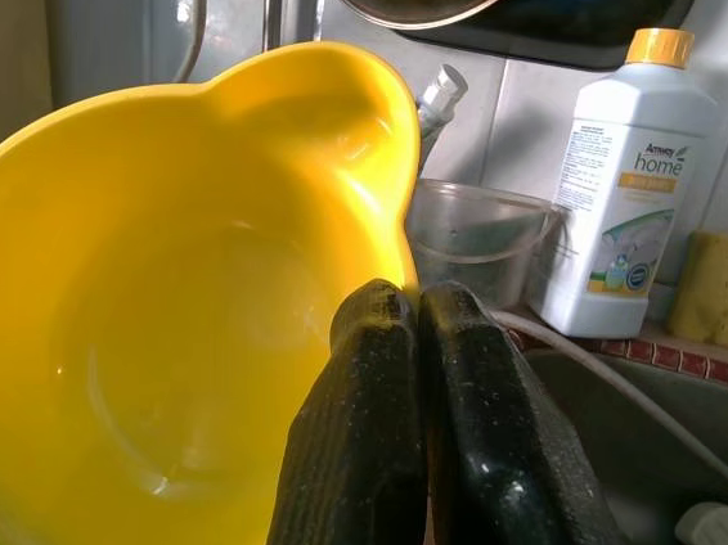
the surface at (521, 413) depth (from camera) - 6cm
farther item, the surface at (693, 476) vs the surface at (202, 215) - the surface at (693, 476)
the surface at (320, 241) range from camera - 14cm
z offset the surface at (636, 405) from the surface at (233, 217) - 25cm
